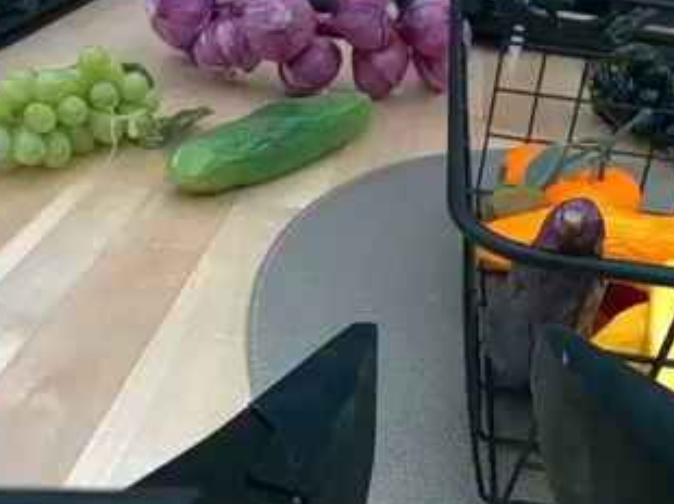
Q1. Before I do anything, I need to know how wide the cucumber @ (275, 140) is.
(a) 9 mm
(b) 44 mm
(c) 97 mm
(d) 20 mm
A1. (b)

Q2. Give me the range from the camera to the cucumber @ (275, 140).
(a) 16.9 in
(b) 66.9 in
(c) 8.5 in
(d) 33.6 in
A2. (a)

